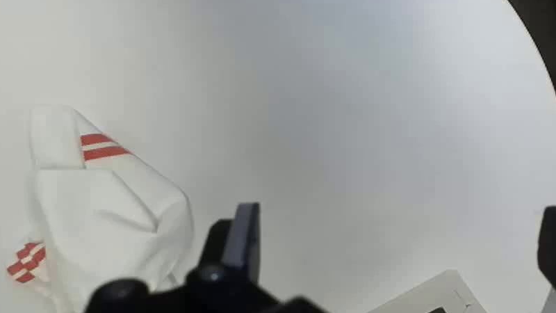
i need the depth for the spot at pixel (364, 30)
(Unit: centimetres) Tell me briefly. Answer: The spot at pixel (364, 30) sits 47.8 cm from the camera.
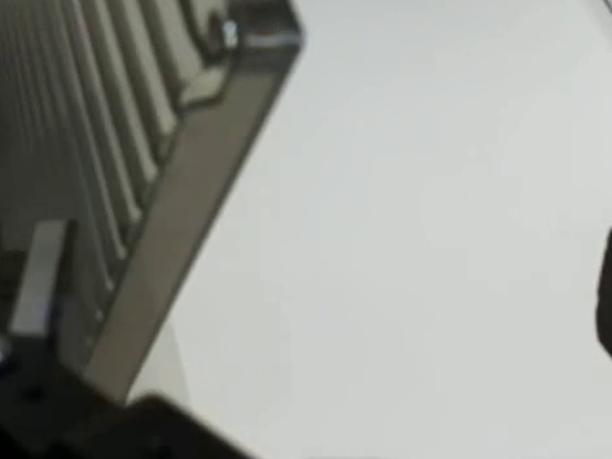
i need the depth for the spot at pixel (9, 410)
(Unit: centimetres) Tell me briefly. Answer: The spot at pixel (9, 410) sits 10.4 cm from the camera.
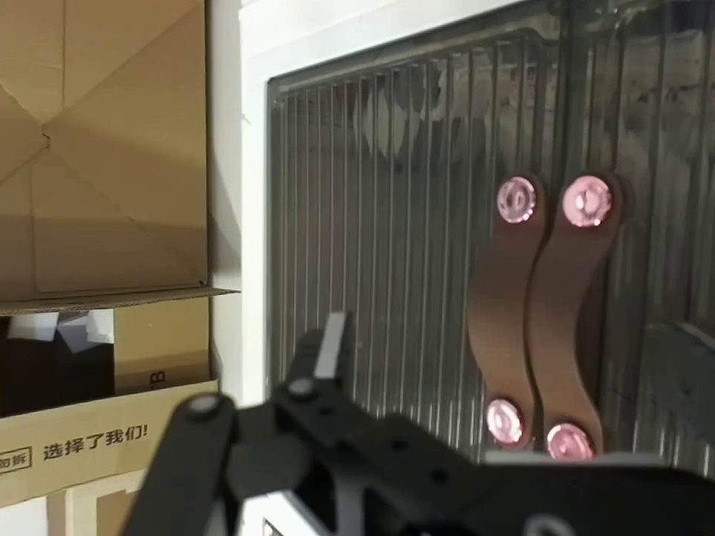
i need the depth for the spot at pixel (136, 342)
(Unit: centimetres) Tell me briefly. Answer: The spot at pixel (136, 342) sits 110.8 cm from the camera.
